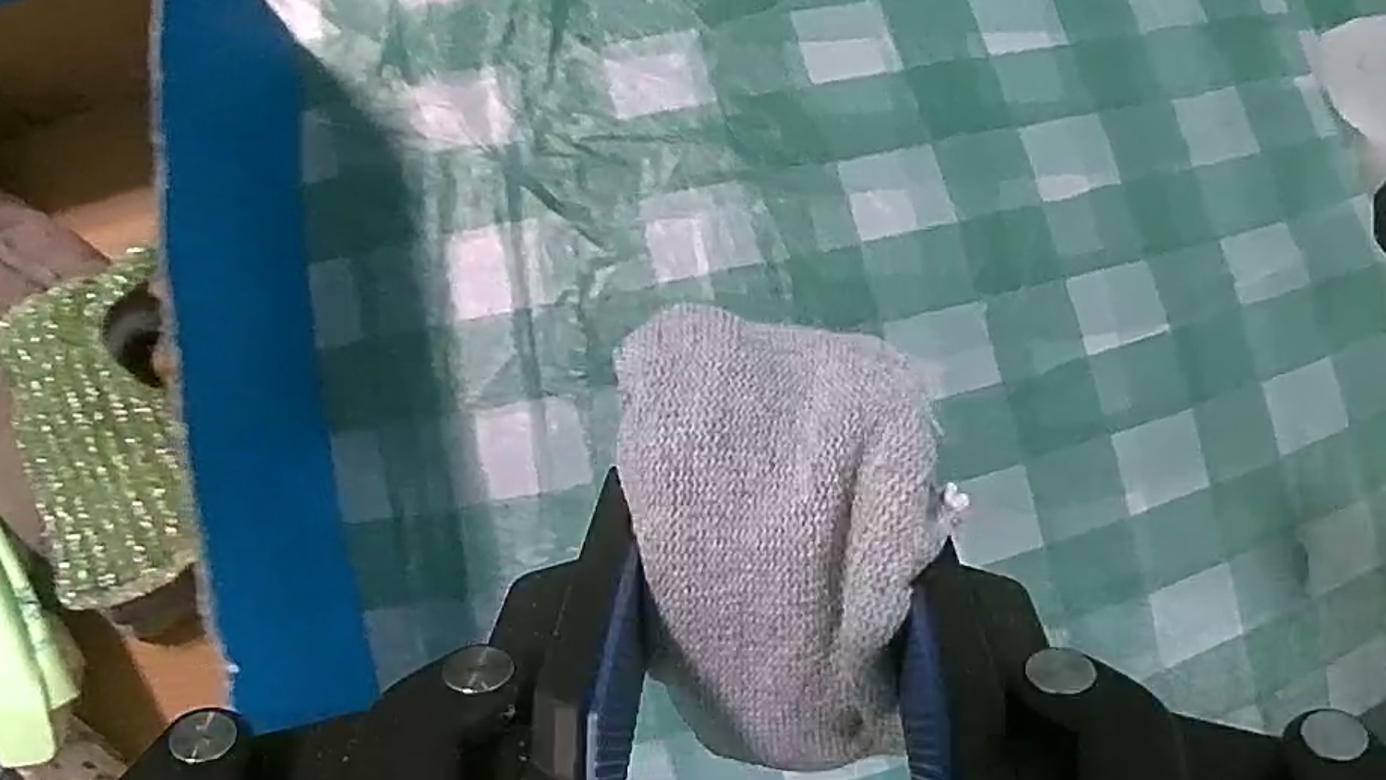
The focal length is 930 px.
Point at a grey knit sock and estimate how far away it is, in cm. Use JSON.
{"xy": [786, 501], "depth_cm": 9.7}
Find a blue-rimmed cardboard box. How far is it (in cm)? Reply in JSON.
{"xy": [107, 58], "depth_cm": 26.6}
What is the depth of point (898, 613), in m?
0.095
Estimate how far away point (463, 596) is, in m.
0.275
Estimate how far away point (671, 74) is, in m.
0.324
